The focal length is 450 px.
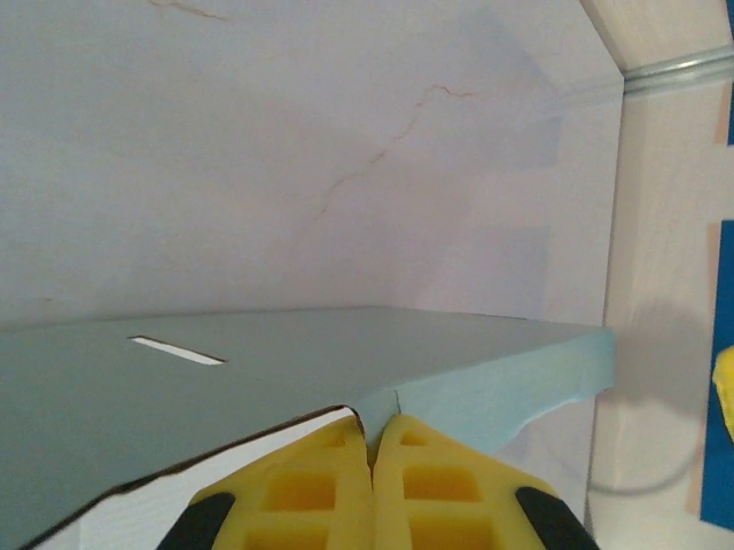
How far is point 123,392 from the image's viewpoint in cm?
9.5

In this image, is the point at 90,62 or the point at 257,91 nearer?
the point at 90,62

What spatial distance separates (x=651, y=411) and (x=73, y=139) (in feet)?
2.513

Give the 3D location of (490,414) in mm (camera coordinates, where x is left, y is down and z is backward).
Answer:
(-33, 38, -122)

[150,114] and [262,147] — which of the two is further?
[262,147]

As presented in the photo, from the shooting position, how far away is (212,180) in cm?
21.5

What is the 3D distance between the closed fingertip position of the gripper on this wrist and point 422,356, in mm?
38

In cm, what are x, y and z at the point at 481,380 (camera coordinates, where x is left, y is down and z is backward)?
(-3.0, 2.8, -11.8)

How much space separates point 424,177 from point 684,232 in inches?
21.32

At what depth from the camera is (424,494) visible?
72mm

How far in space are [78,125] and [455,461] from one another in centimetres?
18.5

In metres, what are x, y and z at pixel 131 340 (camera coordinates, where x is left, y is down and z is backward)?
(0.076, 0.021, -0.143)

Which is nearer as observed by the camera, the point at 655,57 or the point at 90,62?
the point at 90,62

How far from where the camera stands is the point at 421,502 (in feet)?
0.200

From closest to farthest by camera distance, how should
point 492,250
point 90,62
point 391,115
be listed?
point 90,62, point 391,115, point 492,250

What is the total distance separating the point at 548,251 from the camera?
50.7 cm

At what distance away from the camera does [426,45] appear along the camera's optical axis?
1.083ft

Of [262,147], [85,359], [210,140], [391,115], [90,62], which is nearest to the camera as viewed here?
[85,359]

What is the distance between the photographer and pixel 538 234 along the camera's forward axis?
48.5 centimetres

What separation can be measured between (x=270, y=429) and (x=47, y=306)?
0.456 ft

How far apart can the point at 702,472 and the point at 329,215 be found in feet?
2.181

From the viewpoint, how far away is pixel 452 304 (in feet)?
1.205

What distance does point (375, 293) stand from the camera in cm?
30.0

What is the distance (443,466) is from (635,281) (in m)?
0.745

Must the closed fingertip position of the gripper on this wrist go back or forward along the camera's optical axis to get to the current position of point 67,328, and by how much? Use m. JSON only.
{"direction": "forward", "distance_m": 0.072}

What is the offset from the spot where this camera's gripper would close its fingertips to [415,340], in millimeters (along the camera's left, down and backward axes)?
(-15, -12, -62)

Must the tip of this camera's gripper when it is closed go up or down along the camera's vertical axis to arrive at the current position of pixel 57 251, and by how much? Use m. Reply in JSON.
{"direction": "up", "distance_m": 0.044}
